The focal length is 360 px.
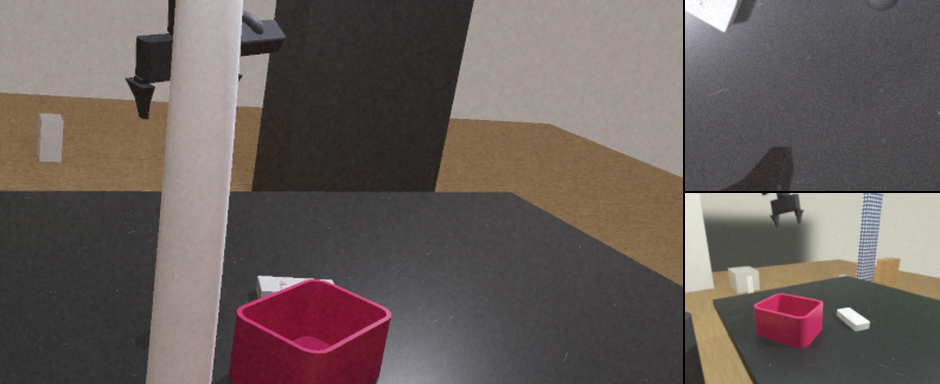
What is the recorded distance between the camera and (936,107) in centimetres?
47.0

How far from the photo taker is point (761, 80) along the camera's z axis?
50.9 centimetres

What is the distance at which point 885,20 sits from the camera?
1.383 ft

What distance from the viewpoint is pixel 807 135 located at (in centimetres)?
54.7

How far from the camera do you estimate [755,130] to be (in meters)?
0.56

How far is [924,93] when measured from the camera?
1.518 ft

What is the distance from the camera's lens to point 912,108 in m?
0.48
